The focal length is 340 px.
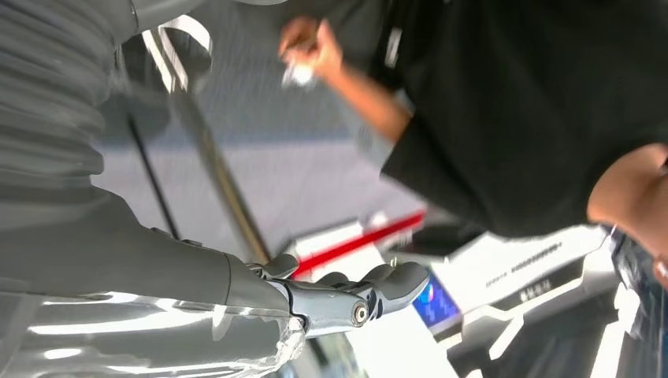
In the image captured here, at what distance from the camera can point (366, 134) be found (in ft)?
3.964
